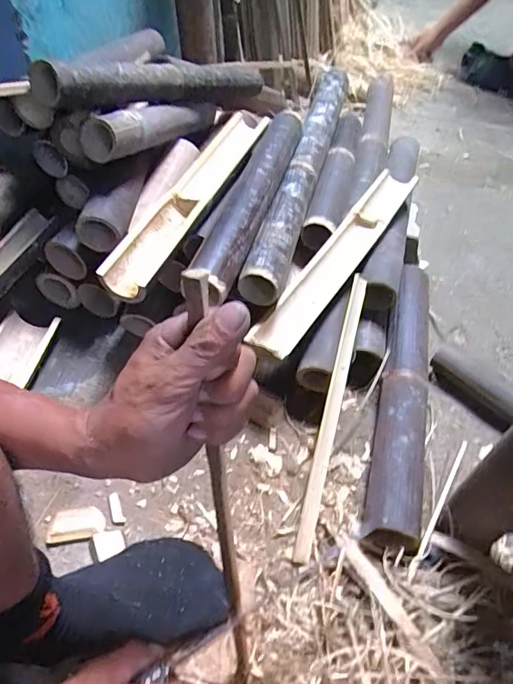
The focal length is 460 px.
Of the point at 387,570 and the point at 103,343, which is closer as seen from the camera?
the point at 387,570

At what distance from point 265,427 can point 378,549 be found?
22.5cm

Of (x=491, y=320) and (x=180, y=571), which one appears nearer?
(x=180, y=571)

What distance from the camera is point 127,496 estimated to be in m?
0.61

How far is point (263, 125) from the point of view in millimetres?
885

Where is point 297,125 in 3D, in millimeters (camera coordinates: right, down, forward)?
(76, -406, 870)

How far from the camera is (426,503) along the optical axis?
608mm

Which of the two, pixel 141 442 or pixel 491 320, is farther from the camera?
pixel 491 320

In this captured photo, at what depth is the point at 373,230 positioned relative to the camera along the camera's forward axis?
0.76m

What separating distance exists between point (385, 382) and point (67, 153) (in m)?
0.60

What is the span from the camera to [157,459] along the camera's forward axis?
29.2 cm

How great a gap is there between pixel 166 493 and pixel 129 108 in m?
0.57

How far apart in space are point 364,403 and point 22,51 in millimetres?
789

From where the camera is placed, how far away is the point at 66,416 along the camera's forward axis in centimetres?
29.6

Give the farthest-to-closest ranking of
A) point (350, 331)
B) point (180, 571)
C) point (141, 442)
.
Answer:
point (350, 331) → point (180, 571) → point (141, 442)

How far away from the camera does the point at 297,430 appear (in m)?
0.68

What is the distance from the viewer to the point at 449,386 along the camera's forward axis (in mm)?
709

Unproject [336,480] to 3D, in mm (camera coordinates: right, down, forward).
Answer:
(107, 186, 621)

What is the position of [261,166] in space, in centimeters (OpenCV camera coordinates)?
(0.7, -27.5, 72.8)

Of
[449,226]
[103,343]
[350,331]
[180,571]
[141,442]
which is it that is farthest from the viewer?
[449,226]

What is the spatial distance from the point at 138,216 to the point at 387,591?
635 millimetres

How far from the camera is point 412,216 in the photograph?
2.933 ft

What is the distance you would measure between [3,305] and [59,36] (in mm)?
487
